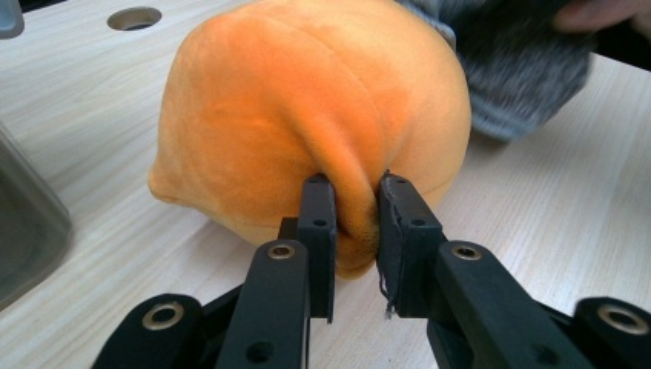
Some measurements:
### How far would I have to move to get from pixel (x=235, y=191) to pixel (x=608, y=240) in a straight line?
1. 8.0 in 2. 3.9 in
1

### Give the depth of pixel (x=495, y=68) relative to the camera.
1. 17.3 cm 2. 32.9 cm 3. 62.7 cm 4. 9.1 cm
1

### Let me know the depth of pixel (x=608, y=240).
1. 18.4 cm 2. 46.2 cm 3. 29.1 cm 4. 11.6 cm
1

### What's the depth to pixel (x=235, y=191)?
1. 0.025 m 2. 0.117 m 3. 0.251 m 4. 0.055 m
2

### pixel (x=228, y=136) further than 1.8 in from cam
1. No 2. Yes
2

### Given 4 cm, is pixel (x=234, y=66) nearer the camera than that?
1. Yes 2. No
2

